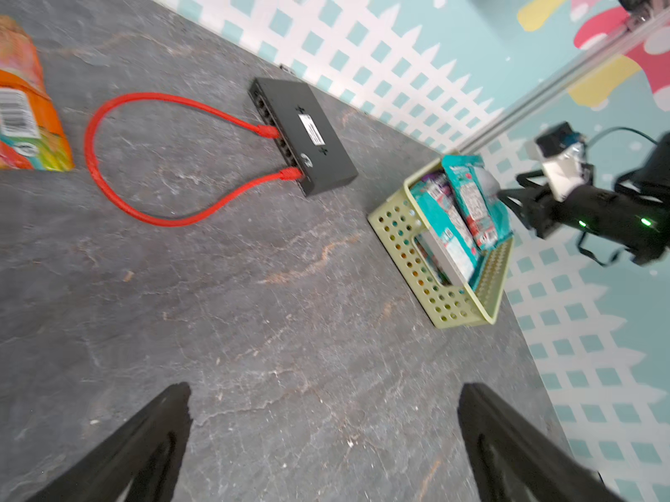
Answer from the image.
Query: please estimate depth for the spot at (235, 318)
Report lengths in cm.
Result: Around 25.0 centimetres.
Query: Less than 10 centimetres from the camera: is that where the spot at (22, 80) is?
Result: No.
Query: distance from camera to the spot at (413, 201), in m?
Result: Around 0.366 metres.
